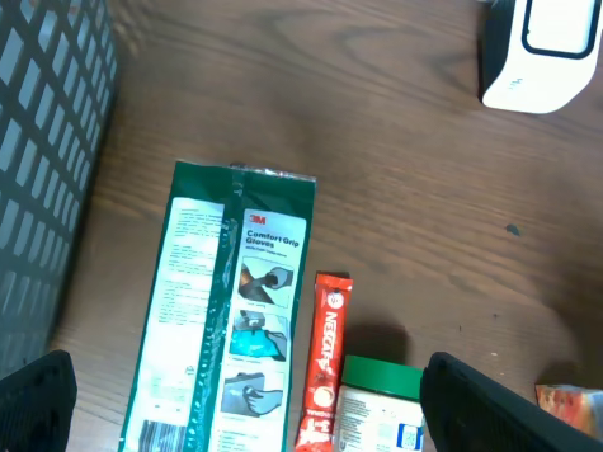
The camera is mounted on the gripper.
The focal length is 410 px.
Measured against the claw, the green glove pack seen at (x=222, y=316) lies left.
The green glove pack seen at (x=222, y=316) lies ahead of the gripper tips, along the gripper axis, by two hundred nineteen millimetres.
